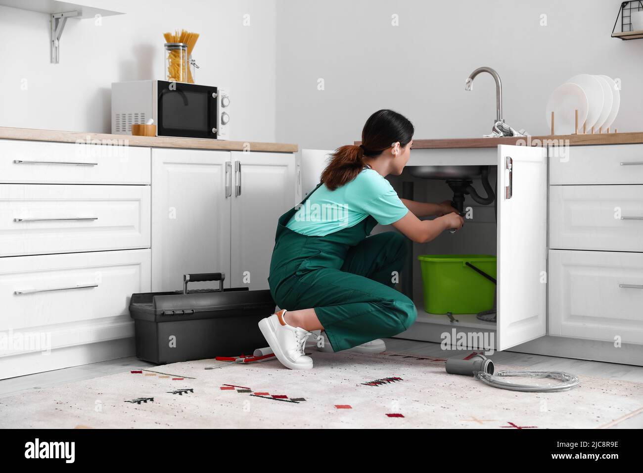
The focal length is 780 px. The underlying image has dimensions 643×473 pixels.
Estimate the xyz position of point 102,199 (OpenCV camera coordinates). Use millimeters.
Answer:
(-803, -135, 2846)

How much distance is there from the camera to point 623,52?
10.8ft

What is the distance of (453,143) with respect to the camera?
3.00 meters

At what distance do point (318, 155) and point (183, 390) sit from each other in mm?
1261

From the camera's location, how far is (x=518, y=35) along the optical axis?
3.60m

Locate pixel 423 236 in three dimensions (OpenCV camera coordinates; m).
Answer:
(0.36, 0.00, 2.78)

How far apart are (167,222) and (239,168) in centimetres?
42

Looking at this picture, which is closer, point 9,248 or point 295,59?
point 9,248

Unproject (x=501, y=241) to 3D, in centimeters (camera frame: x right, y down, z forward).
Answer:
(61, 2, 261)

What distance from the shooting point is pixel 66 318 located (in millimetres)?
2754

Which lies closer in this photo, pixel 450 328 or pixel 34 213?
pixel 34 213

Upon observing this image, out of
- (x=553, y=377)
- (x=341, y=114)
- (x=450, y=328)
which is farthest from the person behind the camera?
(x=341, y=114)

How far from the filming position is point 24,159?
2.61 metres

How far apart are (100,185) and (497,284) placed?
4.80 ft

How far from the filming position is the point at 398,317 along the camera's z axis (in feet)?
8.87

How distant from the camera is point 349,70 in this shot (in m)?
4.21

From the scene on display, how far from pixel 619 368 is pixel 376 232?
3.95 feet

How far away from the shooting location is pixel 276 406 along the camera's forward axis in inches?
85.4

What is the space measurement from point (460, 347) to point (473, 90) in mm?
1303

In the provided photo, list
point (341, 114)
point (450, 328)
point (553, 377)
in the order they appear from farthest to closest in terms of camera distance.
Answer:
point (341, 114)
point (450, 328)
point (553, 377)

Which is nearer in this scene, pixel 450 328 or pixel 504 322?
pixel 504 322

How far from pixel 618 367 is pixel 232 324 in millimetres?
1419

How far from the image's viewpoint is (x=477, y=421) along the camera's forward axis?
2037 millimetres
